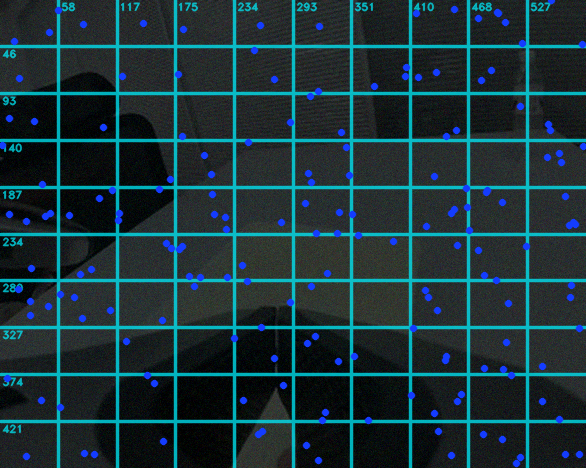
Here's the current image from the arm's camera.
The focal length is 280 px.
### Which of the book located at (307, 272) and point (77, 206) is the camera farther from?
Point (77, 206).

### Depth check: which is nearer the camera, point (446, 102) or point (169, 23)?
Point (446, 102).

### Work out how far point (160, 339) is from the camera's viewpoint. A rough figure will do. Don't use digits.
Eight centimetres.

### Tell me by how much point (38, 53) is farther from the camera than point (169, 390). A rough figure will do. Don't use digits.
One hundred seventy-five centimetres.

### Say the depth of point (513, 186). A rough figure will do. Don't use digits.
Forty-five centimetres.

